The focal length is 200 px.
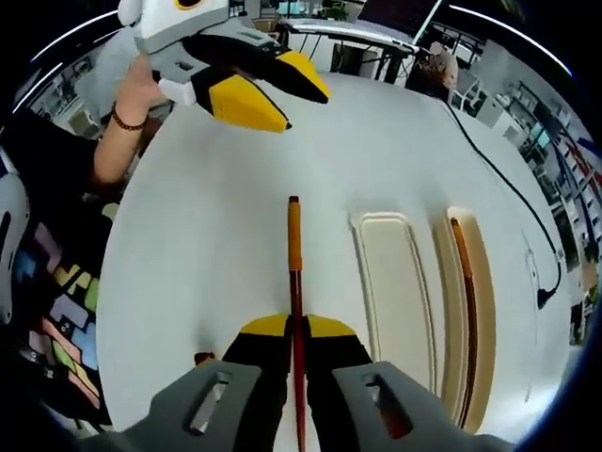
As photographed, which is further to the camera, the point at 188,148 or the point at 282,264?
the point at 188,148

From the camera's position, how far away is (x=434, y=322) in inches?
4.60

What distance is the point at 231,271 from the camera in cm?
13.2

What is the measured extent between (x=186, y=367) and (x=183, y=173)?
0.174 meters

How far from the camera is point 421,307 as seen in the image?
0.405 feet

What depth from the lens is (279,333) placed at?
0.082 m

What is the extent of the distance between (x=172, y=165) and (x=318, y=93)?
16.6 centimetres

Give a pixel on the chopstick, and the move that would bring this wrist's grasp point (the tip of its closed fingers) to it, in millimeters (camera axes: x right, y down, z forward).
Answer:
[293, 259], offset (-14, -33, 0)

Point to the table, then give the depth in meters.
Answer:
(207,217), 0.151 meters

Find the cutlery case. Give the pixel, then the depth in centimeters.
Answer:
(400, 293), 12.9 centimeters

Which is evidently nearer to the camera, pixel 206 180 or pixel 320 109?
pixel 206 180

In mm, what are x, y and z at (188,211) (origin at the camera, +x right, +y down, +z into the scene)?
(-94, -12, 152)

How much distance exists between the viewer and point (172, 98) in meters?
0.093

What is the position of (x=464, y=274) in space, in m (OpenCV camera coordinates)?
(0.153, 0.045, 0.131)

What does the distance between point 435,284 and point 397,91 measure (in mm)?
405

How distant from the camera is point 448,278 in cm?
12.8

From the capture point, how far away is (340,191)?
17.1 cm

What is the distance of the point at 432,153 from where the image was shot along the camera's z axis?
8.62 inches

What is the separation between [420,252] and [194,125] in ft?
0.966

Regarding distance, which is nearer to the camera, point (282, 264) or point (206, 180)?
point (282, 264)
